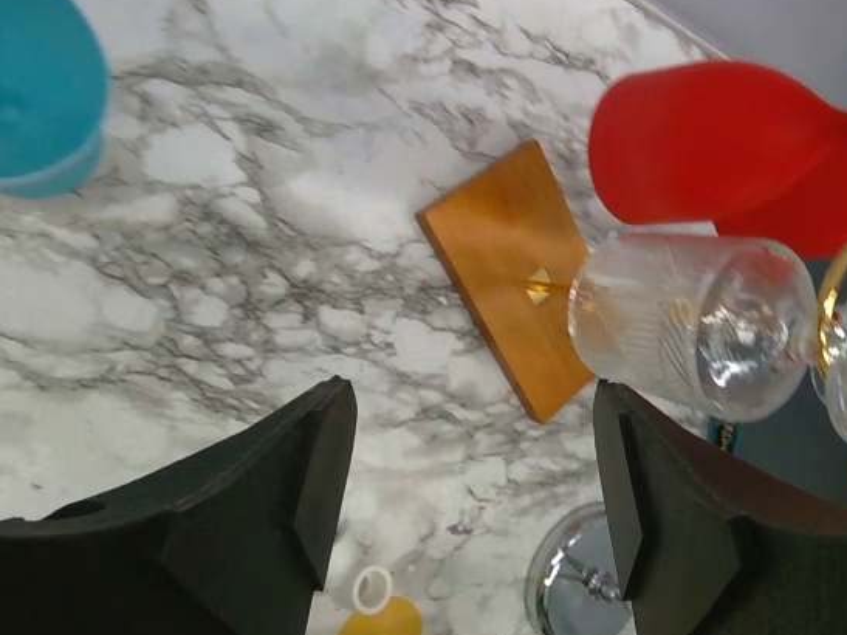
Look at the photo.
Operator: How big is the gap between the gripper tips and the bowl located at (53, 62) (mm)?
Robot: Approx. 207 millimetres.
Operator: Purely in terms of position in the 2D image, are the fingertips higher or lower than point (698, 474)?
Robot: Higher.
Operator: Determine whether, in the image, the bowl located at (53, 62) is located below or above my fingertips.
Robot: Above.
